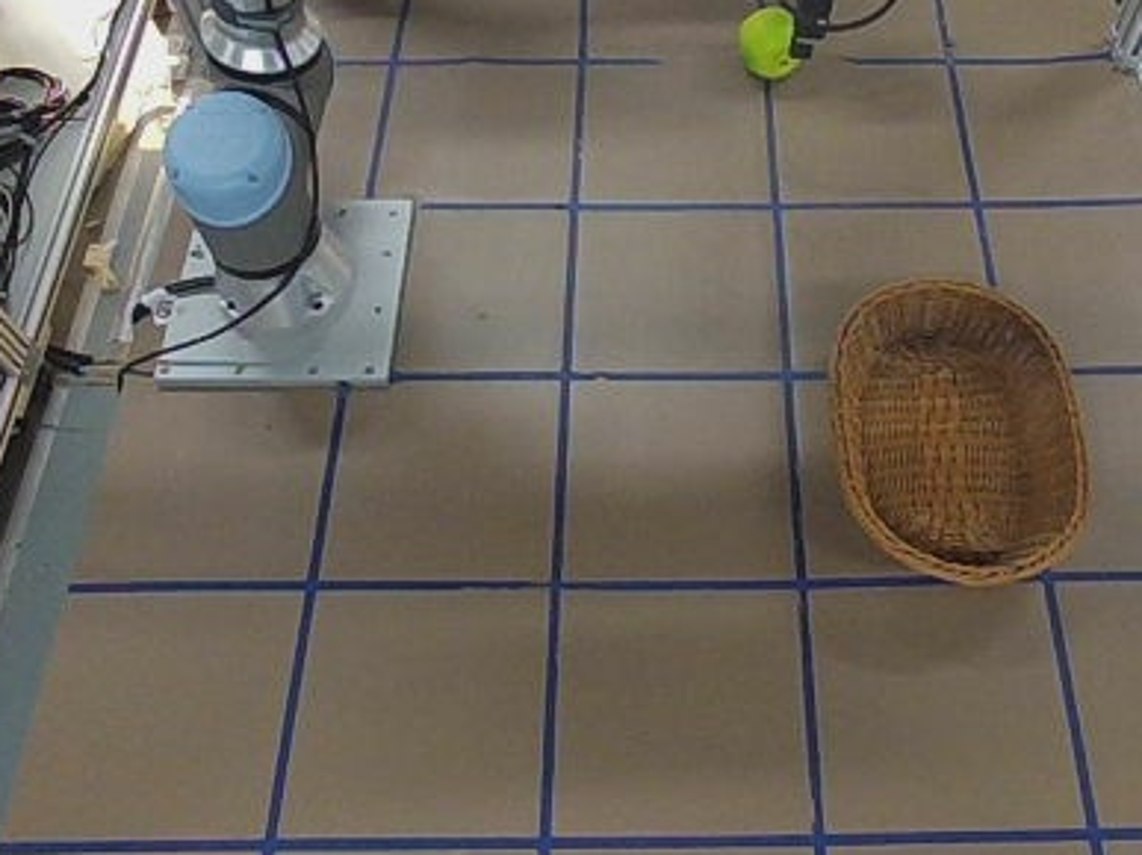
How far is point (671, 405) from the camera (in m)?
1.16
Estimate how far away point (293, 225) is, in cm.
108.9
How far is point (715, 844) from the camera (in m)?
0.94
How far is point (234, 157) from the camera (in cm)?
102.6
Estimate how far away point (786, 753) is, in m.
0.98
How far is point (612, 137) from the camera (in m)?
1.36
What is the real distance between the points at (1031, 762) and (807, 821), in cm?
21.0
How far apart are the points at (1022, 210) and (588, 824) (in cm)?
85.2
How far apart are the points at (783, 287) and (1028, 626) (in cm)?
45.7
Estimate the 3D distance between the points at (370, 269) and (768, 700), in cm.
65.5
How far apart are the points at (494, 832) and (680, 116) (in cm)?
87.8
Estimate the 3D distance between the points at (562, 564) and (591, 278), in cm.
35.3
